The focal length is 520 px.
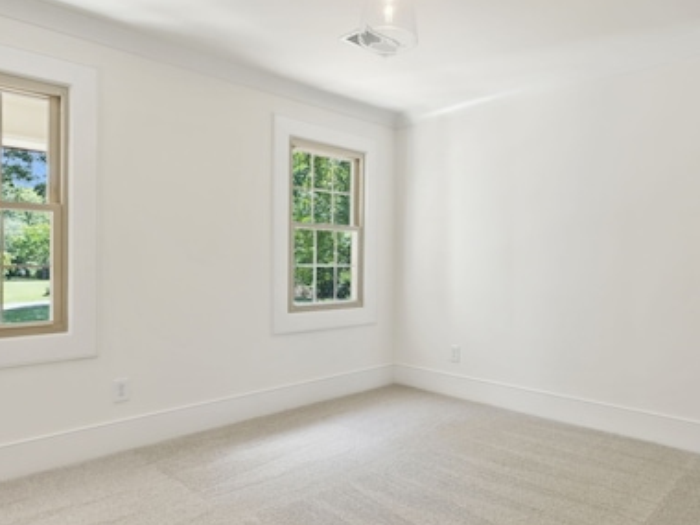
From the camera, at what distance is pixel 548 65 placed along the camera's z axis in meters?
3.44

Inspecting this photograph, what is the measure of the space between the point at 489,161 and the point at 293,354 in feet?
7.14

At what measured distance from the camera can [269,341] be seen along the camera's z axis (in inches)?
155

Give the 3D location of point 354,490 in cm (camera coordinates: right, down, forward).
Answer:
(3, 115, 263)

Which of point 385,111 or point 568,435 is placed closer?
point 568,435

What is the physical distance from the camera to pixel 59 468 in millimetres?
2954

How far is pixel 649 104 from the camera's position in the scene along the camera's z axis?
3.32 meters

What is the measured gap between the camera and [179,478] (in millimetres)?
2818

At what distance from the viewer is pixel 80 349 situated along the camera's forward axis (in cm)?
306

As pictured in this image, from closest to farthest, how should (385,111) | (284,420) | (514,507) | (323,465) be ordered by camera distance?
(514,507) < (323,465) < (284,420) < (385,111)

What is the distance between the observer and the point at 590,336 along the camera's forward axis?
11.8ft

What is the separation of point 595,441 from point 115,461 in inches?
115

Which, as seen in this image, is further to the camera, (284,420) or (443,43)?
(284,420)

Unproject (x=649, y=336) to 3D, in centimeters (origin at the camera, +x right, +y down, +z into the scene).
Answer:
(196, 48, 331)

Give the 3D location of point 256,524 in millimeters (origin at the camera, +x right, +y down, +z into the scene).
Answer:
(-401, 1148, 2325)

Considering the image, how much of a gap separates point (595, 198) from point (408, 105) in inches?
70.1

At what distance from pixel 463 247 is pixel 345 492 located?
236cm

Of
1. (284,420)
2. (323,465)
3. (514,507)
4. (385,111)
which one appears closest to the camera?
(514,507)

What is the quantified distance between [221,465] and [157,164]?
1844mm

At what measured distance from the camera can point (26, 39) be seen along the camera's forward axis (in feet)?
9.40

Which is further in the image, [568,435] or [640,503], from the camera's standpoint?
[568,435]

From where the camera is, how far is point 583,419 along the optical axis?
360 centimetres

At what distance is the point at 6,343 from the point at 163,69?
5.98 ft
